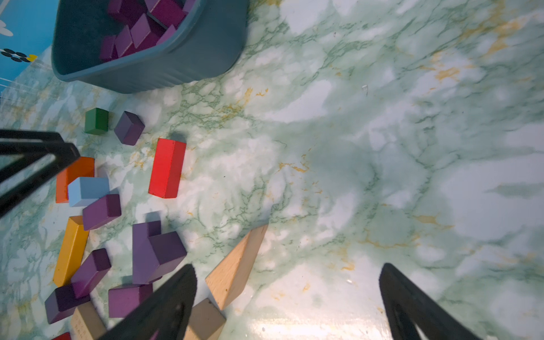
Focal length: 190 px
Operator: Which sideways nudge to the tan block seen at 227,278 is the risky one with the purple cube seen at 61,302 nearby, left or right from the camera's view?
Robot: Left.
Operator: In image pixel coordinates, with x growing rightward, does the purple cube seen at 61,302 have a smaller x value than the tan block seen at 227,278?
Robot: Yes.
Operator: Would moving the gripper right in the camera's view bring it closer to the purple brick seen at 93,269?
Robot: No.
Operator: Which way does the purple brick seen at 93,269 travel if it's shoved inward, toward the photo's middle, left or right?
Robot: Right.
